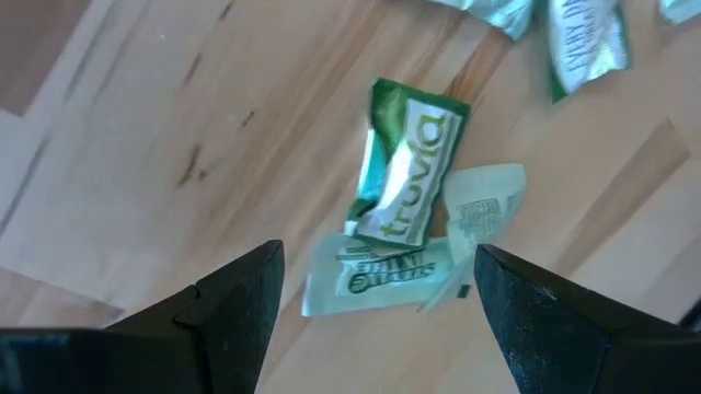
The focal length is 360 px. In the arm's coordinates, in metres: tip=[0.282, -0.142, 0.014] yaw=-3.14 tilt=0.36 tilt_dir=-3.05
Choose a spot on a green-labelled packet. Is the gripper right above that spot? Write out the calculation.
Green-labelled packet: pixel (417, 118)
Spot straight below the gripper: (367, 243)
Gap right in the image ≈ 0.015 m
Gap up in the image ≈ 0.042 m
Image right, in the arm's axes = (cos(yaw), sin(yaw)) = (cos(-3.14), sin(-3.14)) = (-1.000, -0.002)
Image up, in the arm's axes = (-sin(yaw), cos(yaw)) = (0.002, -1.000)
Move = gap right × image right + gap up × image up = 0.015 × (-1.000, -0.002) + 0.042 × (0.002, -1.000) = (-0.015, -0.042) m
New position = tip + move = (0.282, -0.142) + (-0.015, -0.042) = (0.267, -0.184) m
Distance to move = √((-0.015)² + (-0.042)²) = 0.045 m
Lined up (within 0.02 m)? 0.045 ≥ 0.02, so no
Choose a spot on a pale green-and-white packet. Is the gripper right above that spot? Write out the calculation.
Pale green-and-white packet: pixel (483, 189)
Spot straight below the gripper: (367, 243)
Gap right in the image ≈ 0.046 m
Gap up in the image ≈ 0.014 m
Image right, in the arm's axes = (cos(yaw), sin(yaw)) = (cos(-3.14), sin(-3.14)) = (-1.000, -0.002)
Image up, in the arm's axes = (-sin(yaw), cos(yaw)) = (0.002, -1.000)
Move = gap right × image right + gap up × image up = 0.046 × (-1.000, -0.002) + 0.014 × (0.002, -1.000) = (-0.046, -0.014) m
New position = tip + move = (0.282, -0.142) + (-0.046, -0.014) = (0.236, -0.156) m
Distance to move = √((-0.046)² + (-0.014)²) = 0.048 m
Lined up (within 0.02 m)? 0.048 ≥ 0.02, so no
